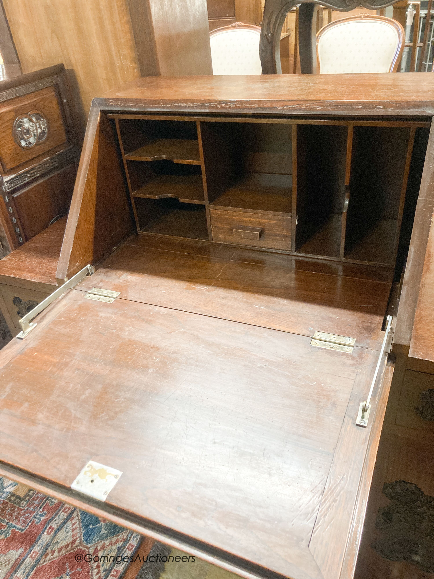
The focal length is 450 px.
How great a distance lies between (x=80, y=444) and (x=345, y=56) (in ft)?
9.68

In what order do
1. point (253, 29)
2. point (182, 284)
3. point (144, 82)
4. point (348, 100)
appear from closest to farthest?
point (348, 100), point (182, 284), point (144, 82), point (253, 29)

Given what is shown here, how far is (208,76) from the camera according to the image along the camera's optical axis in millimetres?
1479

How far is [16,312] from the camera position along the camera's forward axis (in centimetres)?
167

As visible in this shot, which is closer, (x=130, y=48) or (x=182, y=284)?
(x=182, y=284)

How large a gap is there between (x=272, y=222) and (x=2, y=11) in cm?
134

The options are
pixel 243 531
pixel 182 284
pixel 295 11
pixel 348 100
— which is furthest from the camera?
pixel 295 11

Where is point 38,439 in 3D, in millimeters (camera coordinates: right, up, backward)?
(-337, -284, -849)

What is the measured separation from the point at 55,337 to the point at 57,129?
1.06 meters

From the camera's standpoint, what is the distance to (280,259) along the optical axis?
1.32 meters

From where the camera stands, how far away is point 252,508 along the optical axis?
27.8 inches

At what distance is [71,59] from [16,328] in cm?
106

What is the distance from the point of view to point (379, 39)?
109 inches

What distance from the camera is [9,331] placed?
6.18 feet

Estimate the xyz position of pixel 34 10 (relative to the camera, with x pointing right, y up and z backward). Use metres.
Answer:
(-0.68, 1.03, -1.67)

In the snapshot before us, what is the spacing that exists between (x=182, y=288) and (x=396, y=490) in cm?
77

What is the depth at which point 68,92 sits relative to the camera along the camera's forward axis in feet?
5.83

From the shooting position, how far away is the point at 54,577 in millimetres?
1452

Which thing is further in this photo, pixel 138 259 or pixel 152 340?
pixel 138 259

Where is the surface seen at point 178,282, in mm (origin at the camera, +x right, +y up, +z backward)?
(-108, 19, -1254)

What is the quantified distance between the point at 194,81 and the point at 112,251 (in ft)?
1.95

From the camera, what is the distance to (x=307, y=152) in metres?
1.26

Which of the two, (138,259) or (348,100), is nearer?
(348,100)
